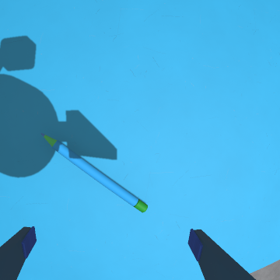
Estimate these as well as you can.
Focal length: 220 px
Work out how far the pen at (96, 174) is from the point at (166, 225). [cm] 9.5
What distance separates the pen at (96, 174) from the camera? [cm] 20.7
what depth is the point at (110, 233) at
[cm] 22.2
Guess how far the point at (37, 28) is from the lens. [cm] 19.8
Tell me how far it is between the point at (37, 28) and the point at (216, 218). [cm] 28.7
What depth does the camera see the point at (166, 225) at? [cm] 23.1
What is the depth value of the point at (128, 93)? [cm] 21.6
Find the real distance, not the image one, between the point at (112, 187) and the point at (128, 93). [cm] 9.2
